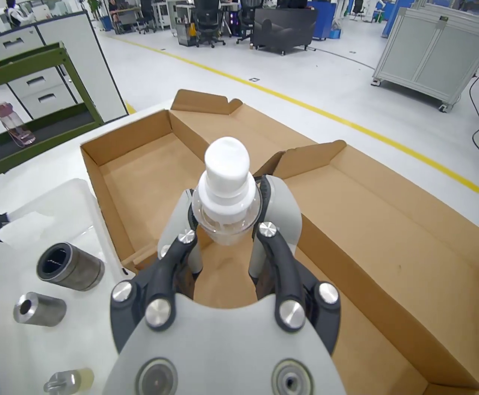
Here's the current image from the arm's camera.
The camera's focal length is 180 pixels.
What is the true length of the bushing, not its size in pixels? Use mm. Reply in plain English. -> Looks like 83 mm.
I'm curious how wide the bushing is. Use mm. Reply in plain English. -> Best guess: 55 mm.
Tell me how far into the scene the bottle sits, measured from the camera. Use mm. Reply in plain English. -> Estimated at 73 mm.
